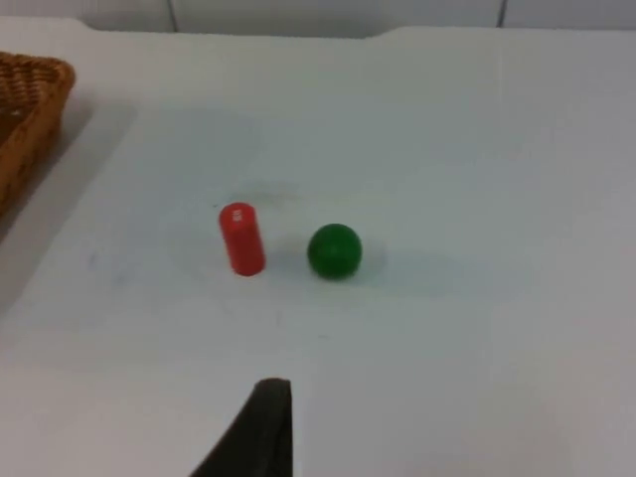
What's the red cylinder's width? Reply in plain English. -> Just about 0.026 m.
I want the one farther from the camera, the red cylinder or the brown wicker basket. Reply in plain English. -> The brown wicker basket is further away.
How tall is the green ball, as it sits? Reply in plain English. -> It stands 0.037 m high.
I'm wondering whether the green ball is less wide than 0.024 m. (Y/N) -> N
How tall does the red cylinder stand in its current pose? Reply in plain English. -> Its top is 0.059 m up.
